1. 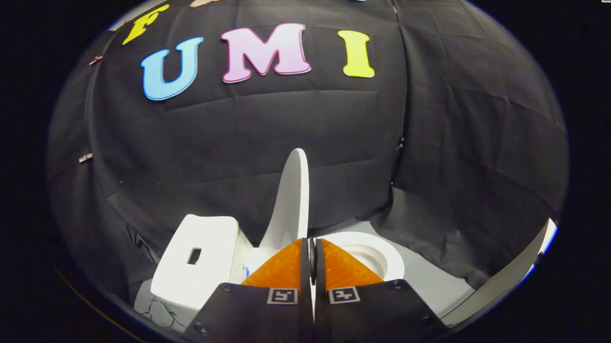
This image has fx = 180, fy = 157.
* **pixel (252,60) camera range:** 60 cm
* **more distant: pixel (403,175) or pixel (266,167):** Pixel (403,175)
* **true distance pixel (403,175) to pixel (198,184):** 123 cm
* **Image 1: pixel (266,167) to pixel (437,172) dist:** 96 cm
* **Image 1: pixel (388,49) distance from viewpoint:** 69 cm
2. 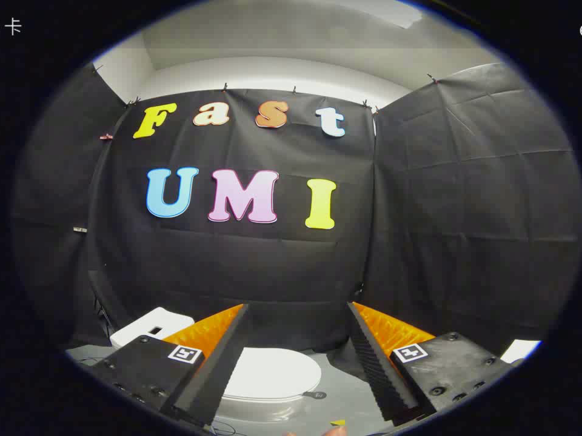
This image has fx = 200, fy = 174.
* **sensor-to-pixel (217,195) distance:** 102 cm
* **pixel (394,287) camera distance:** 93 cm
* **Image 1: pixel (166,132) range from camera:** 63 cm
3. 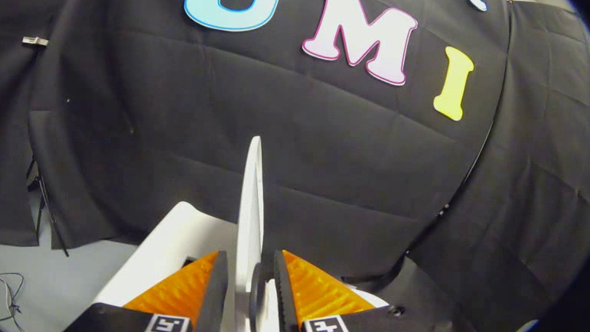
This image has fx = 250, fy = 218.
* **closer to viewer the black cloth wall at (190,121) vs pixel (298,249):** The black cloth wall at (190,121)
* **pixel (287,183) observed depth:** 88 cm
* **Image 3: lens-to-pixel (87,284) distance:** 71 cm
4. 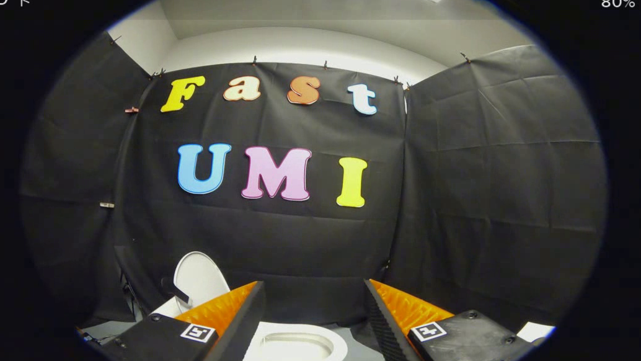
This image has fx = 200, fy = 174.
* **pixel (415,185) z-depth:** 116 cm
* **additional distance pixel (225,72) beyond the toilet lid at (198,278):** 66 cm
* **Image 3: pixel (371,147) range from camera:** 86 cm
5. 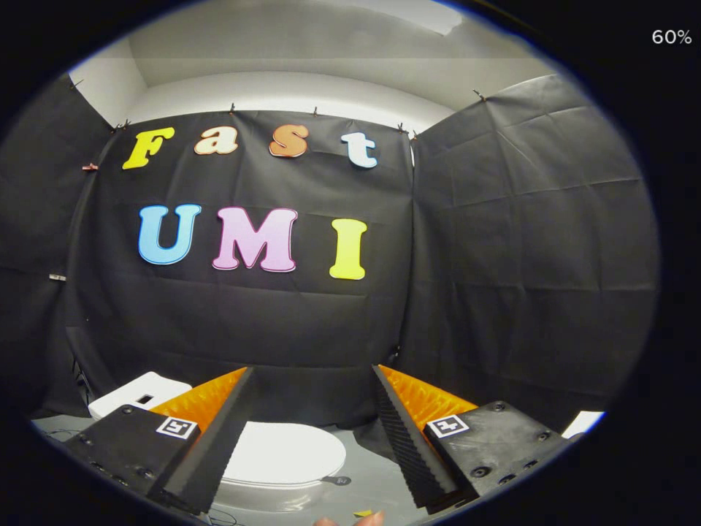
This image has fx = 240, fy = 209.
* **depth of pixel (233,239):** 96 cm
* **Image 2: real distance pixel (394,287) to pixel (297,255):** 60 cm
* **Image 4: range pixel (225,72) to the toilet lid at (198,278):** 145 cm
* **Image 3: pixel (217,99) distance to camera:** 73 cm
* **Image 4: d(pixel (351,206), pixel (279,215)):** 41 cm
